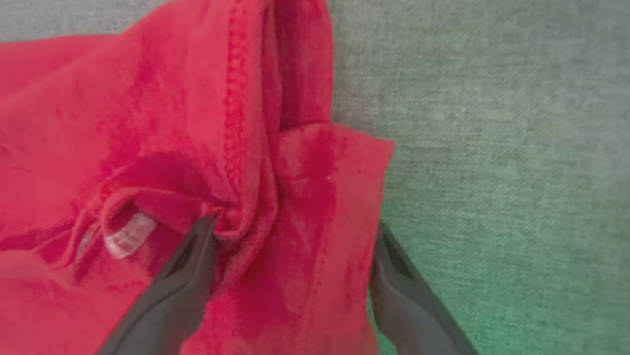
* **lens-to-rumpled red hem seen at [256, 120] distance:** 0.084 metres
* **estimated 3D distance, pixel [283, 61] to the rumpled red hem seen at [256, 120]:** 0.021 metres
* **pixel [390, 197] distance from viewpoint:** 0.101 metres
